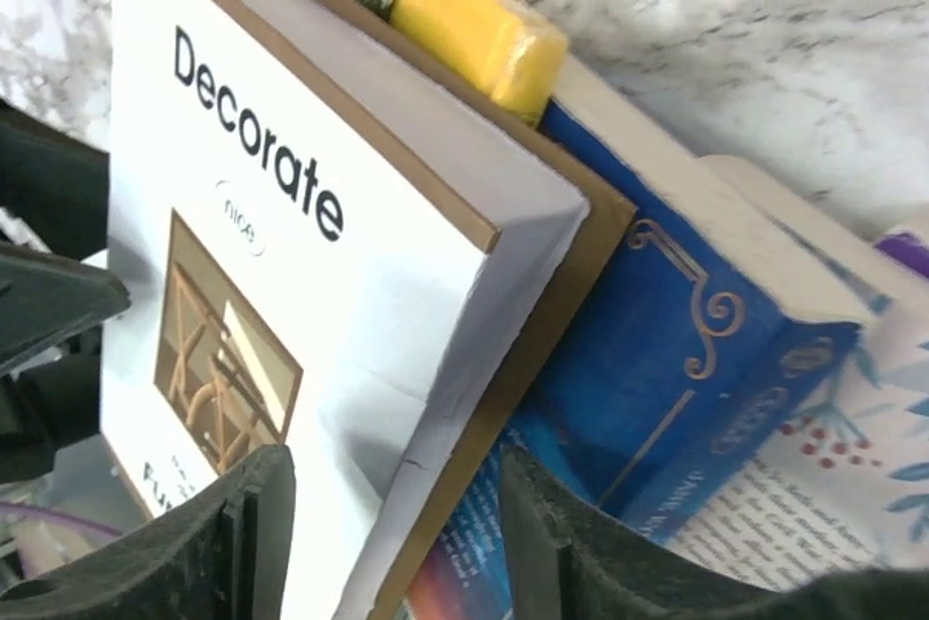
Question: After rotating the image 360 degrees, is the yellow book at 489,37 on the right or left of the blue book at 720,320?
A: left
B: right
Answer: A

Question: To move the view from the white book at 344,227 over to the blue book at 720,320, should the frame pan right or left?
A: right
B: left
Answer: A

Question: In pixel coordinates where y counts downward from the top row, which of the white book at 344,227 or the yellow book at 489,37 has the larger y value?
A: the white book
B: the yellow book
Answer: A

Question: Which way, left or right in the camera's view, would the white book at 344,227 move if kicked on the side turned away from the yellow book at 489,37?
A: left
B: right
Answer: B

